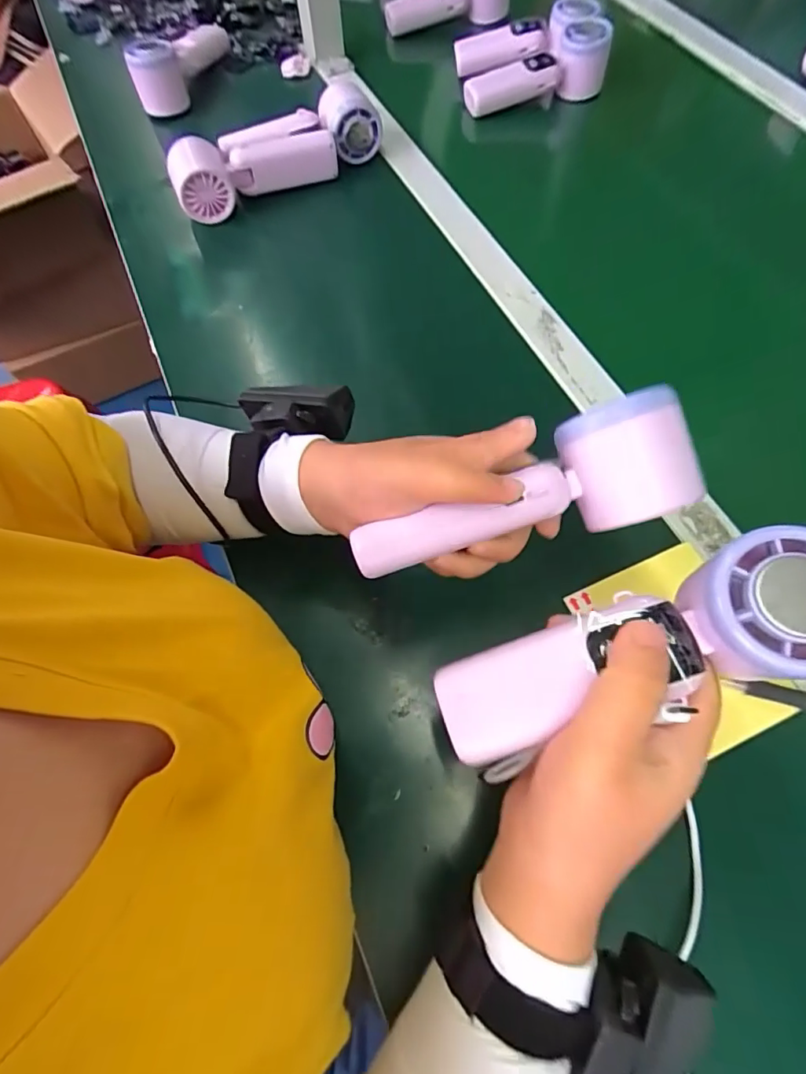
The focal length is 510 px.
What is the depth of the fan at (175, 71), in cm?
63.3
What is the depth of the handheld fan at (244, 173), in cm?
53.5
